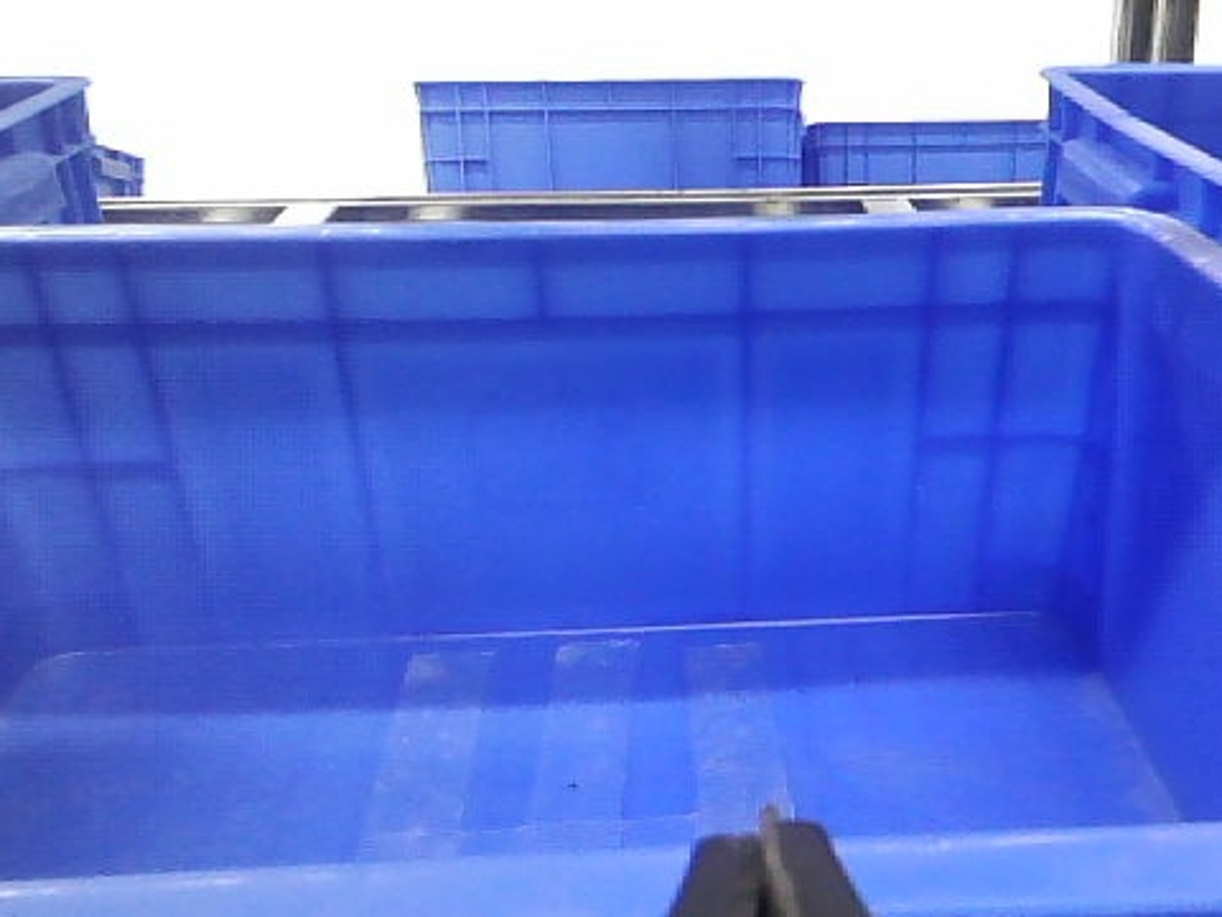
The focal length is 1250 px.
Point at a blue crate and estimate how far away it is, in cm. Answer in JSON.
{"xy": [495, 133], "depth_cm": 145.7}
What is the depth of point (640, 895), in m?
0.157
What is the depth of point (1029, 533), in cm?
49.0
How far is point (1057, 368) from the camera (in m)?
0.457
